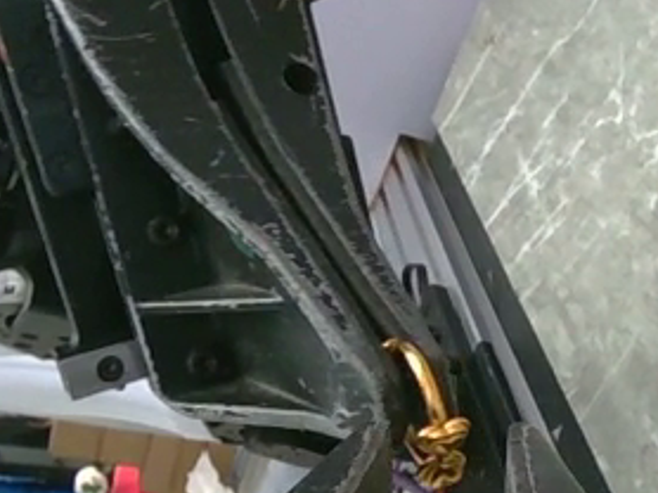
**Camera-to-pixel (76, 143) range (mm)? Answer in a sentence.**
I'd estimate 207 mm.

**Which is the more distant of pixel (540, 181) and pixel (41, 468)? Answer in a sentence.**
Pixel (41, 468) is the farther one.

**How much distance separates the camera from pixel (611, 3) (mm)? Tell me briefly.**
Close to 492 mm.

**Which is nearer to us in this shot, pixel (337, 193) or pixel (628, 318)? Answer in a sentence.**
It looks like pixel (337, 193) is nearer.

